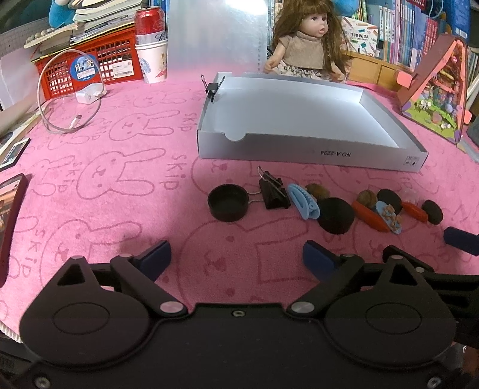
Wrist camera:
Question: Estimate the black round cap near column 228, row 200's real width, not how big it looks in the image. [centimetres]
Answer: 3.3cm

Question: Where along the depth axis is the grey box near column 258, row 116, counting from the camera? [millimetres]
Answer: 306mm

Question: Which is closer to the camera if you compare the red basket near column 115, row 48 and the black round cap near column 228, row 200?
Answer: The black round cap

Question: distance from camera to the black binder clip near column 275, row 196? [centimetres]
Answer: 18.6cm

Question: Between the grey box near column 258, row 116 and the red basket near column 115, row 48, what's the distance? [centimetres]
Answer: 42.9cm

